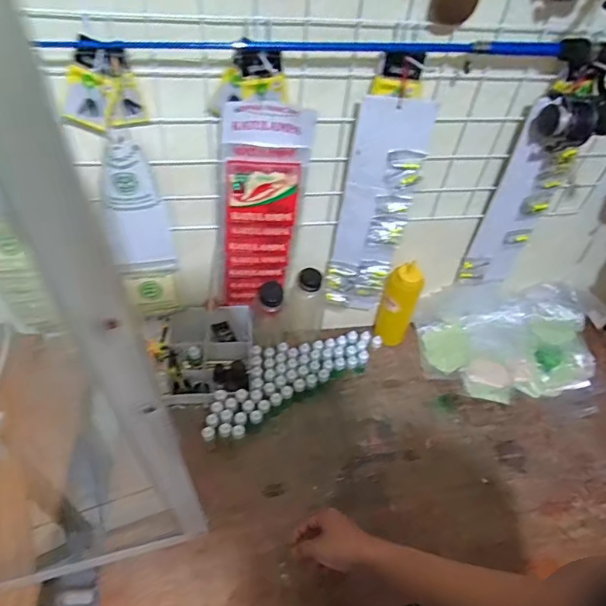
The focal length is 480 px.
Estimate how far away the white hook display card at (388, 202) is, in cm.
74.5
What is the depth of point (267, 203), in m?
0.694
